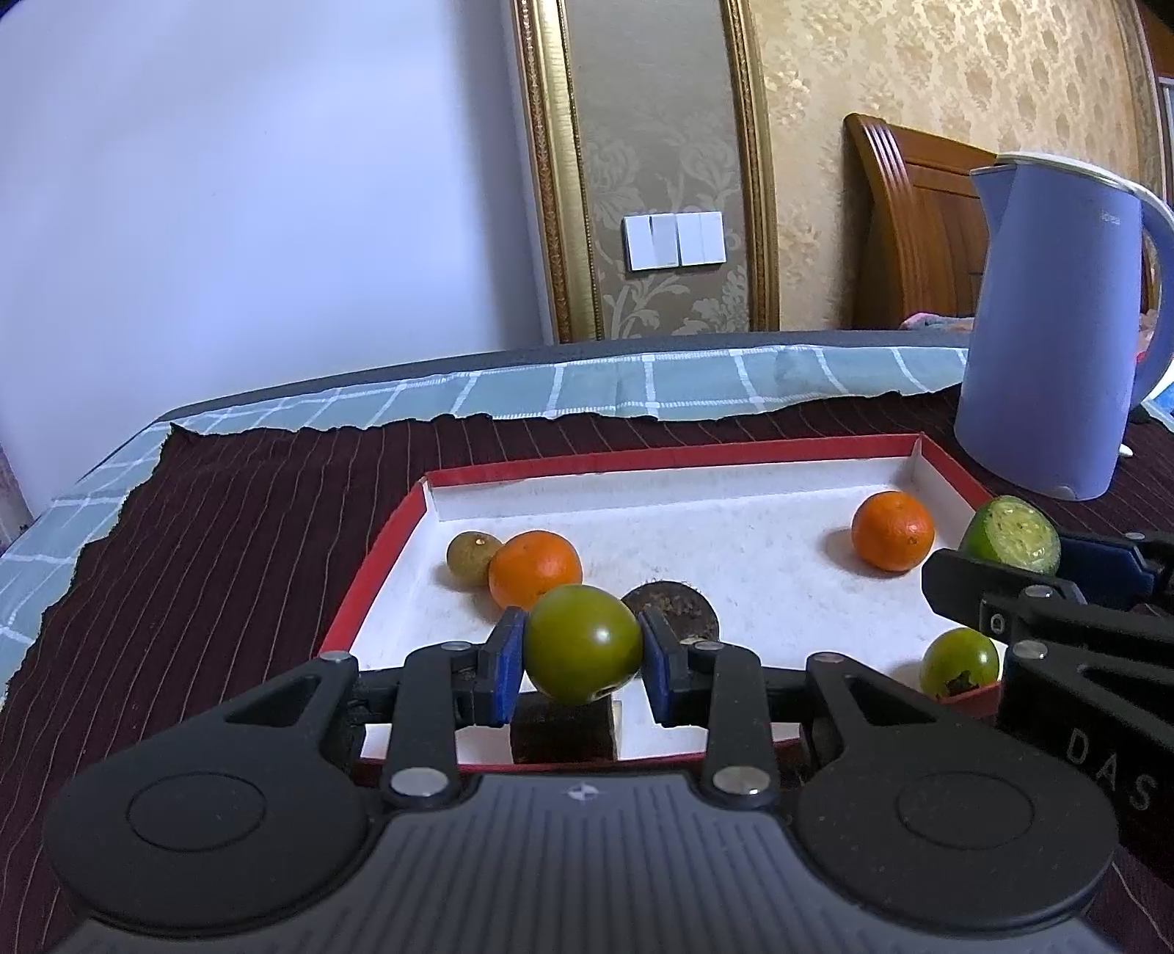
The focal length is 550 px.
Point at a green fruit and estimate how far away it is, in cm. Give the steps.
Position in the image: (585, 643)
Edges: (583, 585), (583, 704)
Apparent size = 704 − 585 = 119 px
Real size ≈ 3.1 cm
Depth = focal length × real size / apparent size = 550 × 3.1 / 119 = 14.3 cm
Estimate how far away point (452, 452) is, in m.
0.42
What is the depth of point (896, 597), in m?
0.23
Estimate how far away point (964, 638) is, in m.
0.17
